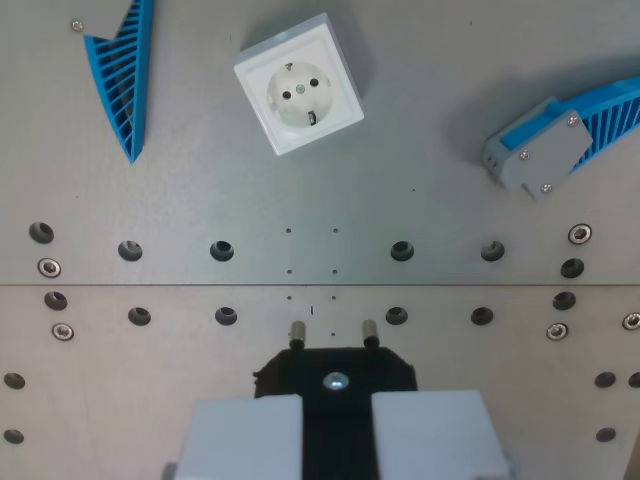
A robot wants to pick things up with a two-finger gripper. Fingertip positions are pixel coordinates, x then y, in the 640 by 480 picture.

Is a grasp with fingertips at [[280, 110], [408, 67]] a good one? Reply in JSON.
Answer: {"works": false, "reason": "finger_hits_object"}

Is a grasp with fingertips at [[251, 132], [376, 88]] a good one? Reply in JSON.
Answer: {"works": true}

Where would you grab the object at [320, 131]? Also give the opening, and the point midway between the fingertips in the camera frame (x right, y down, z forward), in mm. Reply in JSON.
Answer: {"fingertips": [[243, 109], [360, 55]], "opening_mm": 83, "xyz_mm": [-14, -105, 392]}

